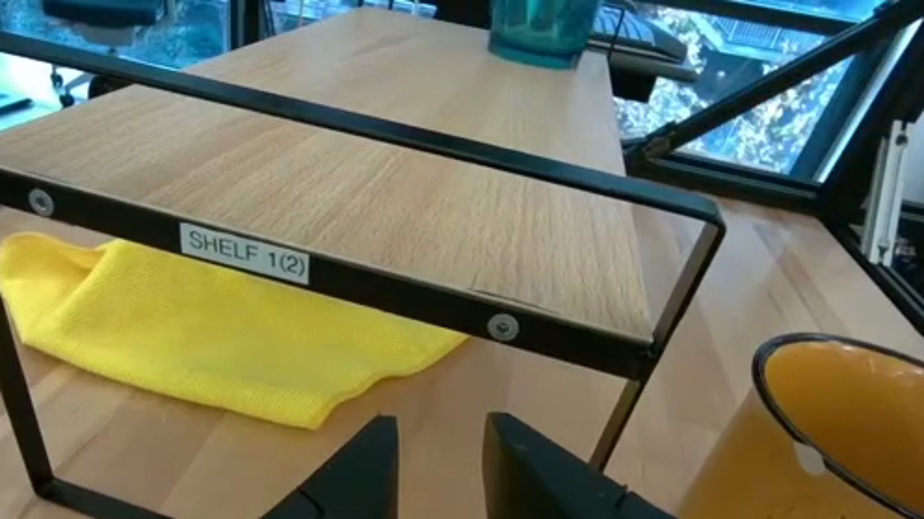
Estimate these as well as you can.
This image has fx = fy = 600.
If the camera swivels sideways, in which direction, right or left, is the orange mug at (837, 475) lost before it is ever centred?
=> left
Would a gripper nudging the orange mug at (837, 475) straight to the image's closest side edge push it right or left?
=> right
